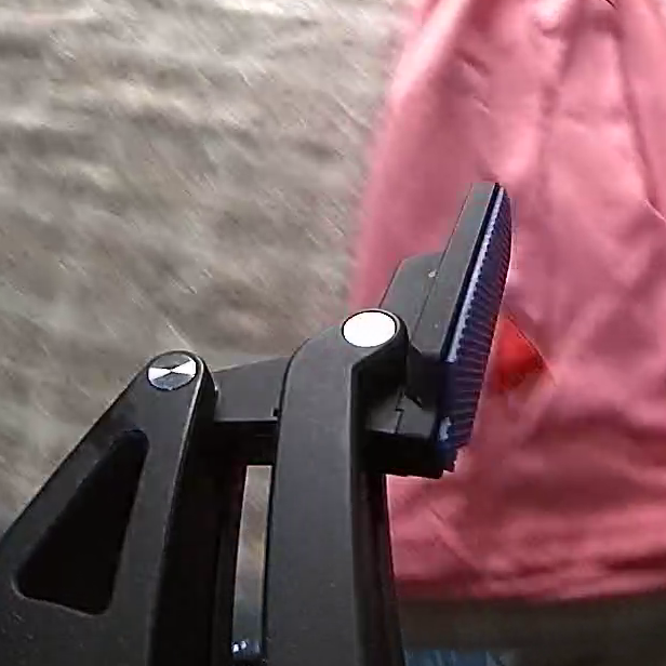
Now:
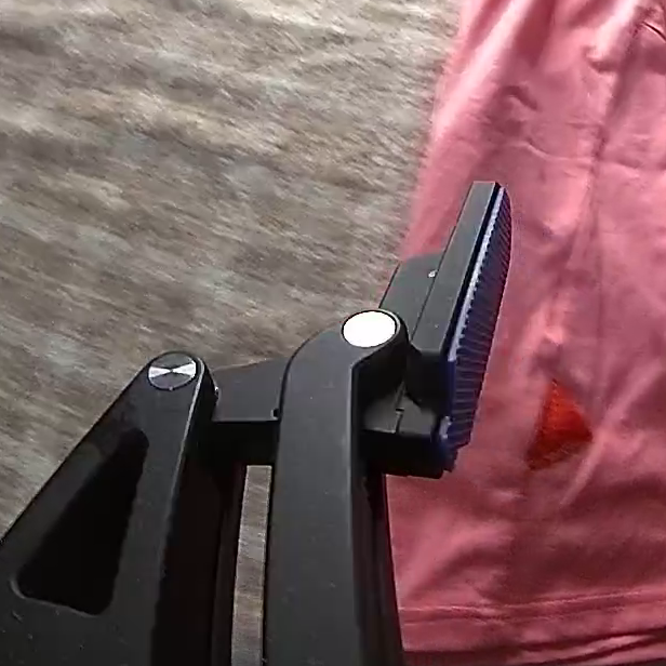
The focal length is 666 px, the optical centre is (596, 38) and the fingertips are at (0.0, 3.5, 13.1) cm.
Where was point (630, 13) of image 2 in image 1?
out of view
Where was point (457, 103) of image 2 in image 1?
[414, 73]
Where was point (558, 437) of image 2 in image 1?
[513, 370]
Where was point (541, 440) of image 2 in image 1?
[497, 374]
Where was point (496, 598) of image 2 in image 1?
[460, 527]
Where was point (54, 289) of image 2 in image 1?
[54, 263]
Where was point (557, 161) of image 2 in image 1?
[508, 118]
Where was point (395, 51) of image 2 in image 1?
[356, 31]
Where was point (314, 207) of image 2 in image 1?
[285, 173]
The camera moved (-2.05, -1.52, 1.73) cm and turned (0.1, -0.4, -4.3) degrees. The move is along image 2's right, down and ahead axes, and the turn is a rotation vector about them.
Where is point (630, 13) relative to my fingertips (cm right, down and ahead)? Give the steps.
In image 1: out of view, so can't triangulate
Depth ≈ 29.7 cm
Right of the camera = (x − centre x) × depth / focal length = (630 − 596) × 29.7 / 666 = 1.5 cm
Down from the camera = (y − centre y) × depth / focal length = (13 − 38) × 29.7 / 666 = -1.1 cm
From the fingertips = (right, down, depth) − fingertips = (1.5, -1.1, 29.7) − (0.0, 3.5, 13.1) = (1.5, -4.6, 16.6) cm
Between the fingers? no
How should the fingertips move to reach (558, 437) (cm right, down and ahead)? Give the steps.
In image 1: (513, 370)
Lens distortion: too large to triangulate
Depth ≈ 16.6 cm
Right of the camera ≈ -1.1 cm
Down from the camera ≈ 11.4 cm
From the fingertips = (right, down, depth) − fingertips = (-1.1, 11.4, 16.6) − (0.0, 3.5, 13.1) = (-1.1, 7.9, 3.5) cm
Between the fingers? no
